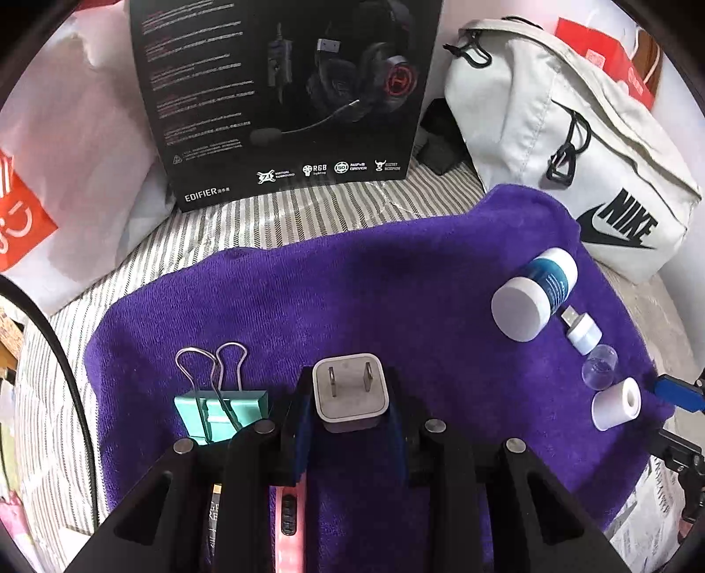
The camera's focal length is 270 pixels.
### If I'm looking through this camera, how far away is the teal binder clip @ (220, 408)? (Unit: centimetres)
9.8

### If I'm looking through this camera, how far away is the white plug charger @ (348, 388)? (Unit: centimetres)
9.8

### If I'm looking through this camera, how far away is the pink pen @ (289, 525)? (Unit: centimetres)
7.9

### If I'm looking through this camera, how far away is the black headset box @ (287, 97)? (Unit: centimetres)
14.2

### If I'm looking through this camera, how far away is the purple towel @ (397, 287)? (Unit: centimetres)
15.1

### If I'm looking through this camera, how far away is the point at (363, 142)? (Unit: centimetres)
19.1

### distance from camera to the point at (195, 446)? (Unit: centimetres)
6.6

